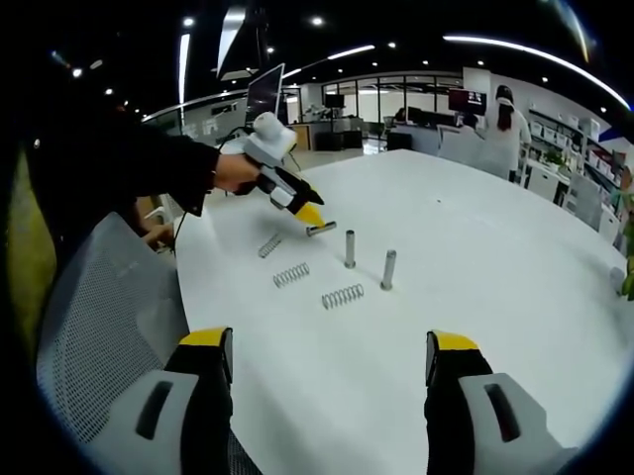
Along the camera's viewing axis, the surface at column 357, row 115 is 527.9 centimeters out.
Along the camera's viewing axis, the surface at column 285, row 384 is 17.1 centimeters out.
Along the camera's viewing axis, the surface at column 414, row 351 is 18.8 centimeters out.
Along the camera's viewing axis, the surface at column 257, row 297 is 27.0 centimeters out.
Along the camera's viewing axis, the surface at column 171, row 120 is 388.3 centimeters out.
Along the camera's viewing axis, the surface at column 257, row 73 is 372.8 centimeters out.
